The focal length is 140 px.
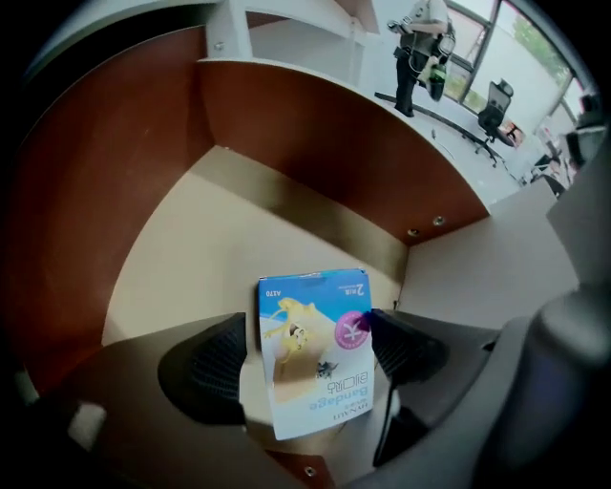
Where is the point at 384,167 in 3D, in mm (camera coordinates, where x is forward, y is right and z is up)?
(97, 59, 58)

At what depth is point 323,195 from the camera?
154 mm

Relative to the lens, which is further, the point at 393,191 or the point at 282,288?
the point at 393,191

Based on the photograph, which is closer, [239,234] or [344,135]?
[344,135]

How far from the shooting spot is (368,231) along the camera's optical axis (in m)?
0.15

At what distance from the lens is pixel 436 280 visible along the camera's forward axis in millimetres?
104

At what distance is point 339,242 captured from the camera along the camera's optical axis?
14.4 cm

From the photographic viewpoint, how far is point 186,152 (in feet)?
0.35

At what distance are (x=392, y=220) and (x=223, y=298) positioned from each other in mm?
179

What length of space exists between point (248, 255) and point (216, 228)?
0.04 meters

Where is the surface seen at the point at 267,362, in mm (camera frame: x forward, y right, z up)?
(76, -26, -77)

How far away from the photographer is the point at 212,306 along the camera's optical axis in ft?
0.34

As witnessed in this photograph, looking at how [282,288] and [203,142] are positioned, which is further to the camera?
[203,142]

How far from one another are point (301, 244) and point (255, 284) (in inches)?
2.11

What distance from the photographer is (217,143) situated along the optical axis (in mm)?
140

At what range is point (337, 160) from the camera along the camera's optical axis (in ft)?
0.36

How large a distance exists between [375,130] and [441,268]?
12.9 cm

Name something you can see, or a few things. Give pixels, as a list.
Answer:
- small box (314, 349)
